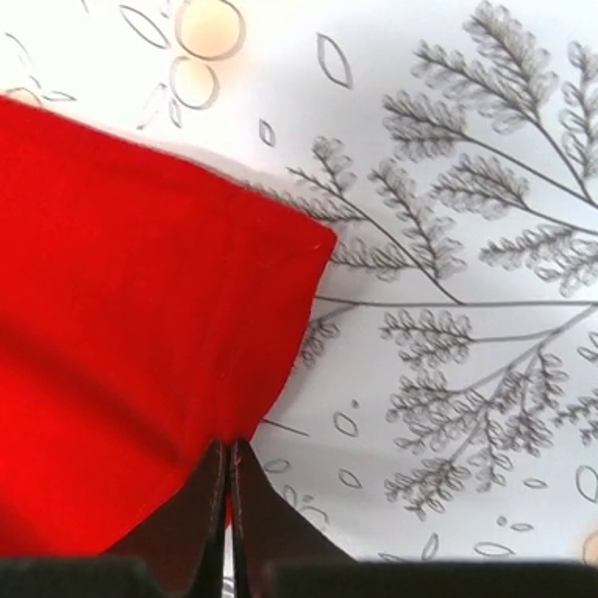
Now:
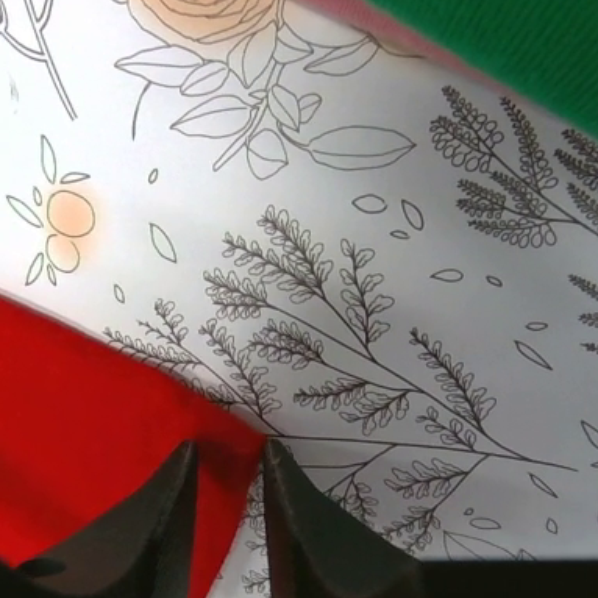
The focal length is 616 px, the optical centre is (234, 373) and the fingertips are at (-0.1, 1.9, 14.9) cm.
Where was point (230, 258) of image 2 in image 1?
[421, 77]
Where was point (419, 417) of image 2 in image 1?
out of view
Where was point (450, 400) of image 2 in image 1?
out of view
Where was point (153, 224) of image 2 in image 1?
[323, 35]
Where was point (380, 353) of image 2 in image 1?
[597, 191]
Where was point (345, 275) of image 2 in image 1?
[569, 91]
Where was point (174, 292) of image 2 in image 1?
[341, 127]
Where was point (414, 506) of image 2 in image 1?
out of view
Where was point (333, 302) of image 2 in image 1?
[548, 127]
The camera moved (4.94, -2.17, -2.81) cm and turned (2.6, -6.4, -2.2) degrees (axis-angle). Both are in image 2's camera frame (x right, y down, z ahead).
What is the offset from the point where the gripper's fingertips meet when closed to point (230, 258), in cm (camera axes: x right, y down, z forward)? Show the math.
Match in image 1: (421, 77)
Lens distortion: small
With the camera's turn undone = (421, 77) rotated by (-2.6, 6.4, 2.2) degrees = (505, 108)
Parallax in x = 505 - 230 = 275 px
Pixels from centre = 505 - 234 = 271 px
Depth = (focal length * move right - pixels from centre * move ahead) / parallax = (616 * 4.94 - 271 * (-2.81)) / 275 = (3043.04 - (-761.51)) / 275 = 3804.55 / 275 = 13.8 cm
Right of the camera = (x - centre x) * depth / focal length = (230 - 234) * 13.8 / 616 = -0.1 cm
Down from the camera = (y - centre y) * depth / focal length = (258 - 373) * 13.8 / 616 = -2.6 cm
From the fingertips = (right, down, depth) - fingertips = (-0.1, -2.6, 13.8) - (-0.1, 1.9, 14.9) = (0.0, -4.5, -1.1) cm
Would closing now pinch that exact spot? no
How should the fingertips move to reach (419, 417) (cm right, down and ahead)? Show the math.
Match in image 1: out of view, so can't triangulate
Estimated depth: about 13.7 cm
Right of the camera = (x - centre x) * depth / focal length = (419 - 234) * 13.7 / 616 = 4.1 cm
Down from the camera = (y - centre y) * depth / focal length = (417 - 373) * 13.7 / 616 = 1.0 cm
From the fingertips = (right, down, depth) - fingertips = (4.1, 1.0, 13.7) - (-0.1, 1.9, 14.9) = (4.2, -0.9, -1.2) cm
Would closing now pinch that exact spot? maybe
